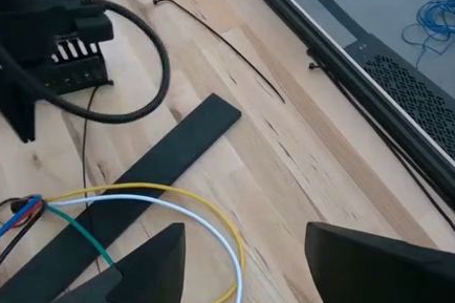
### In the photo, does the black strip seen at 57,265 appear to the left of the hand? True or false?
true

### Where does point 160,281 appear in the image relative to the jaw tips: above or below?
below

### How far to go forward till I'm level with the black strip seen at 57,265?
~21.4 cm

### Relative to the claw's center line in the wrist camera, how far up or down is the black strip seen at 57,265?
down by 16.3 cm

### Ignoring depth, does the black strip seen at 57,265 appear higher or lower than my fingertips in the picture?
lower

